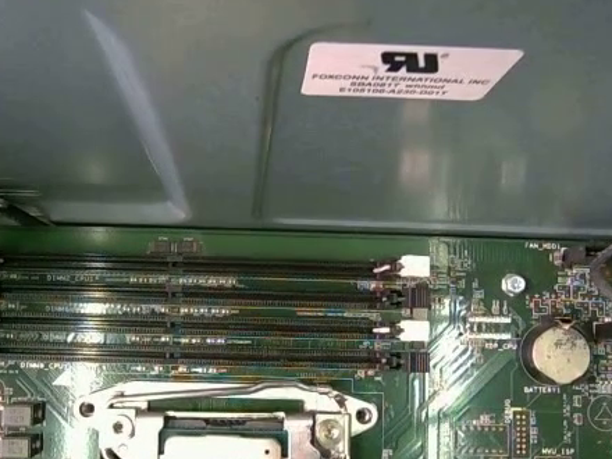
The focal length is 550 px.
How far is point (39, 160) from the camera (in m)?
0.141
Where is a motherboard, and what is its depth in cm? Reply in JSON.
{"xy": [530, 448], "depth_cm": 18.8}
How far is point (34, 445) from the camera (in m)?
0.182
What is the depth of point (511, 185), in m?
0.139
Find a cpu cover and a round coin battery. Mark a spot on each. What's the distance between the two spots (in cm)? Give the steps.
Cpu cover: pixel (228, 413), depth ≈ 18.1 cm
Round coin battery: pixel (557, 351), depth ≈ 18.5 cm
Gap across the image ≈ 11.3 cm
Depth gap = 18.5 - 18.1 = 0.4 cm
Distance = sqrt(gap across the image^2 + depth gap^2) = sqrt(11.3^2 + 0.4^2) = 11.3 cm
